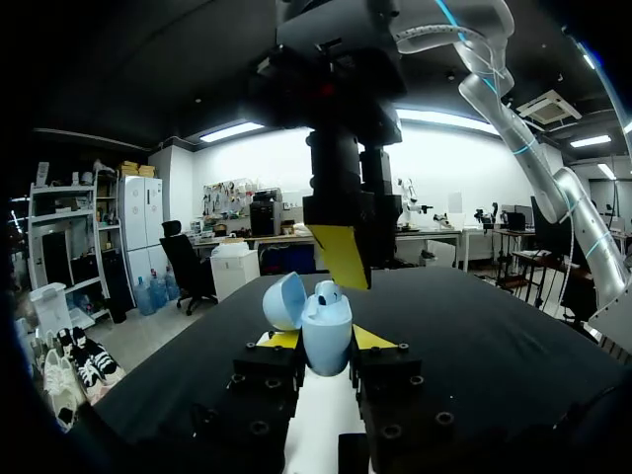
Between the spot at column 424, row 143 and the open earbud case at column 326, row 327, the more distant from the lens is the spot at column 424, row 143.
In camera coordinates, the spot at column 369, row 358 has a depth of 75 millimeters.
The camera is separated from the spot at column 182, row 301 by 2302 millimeters.
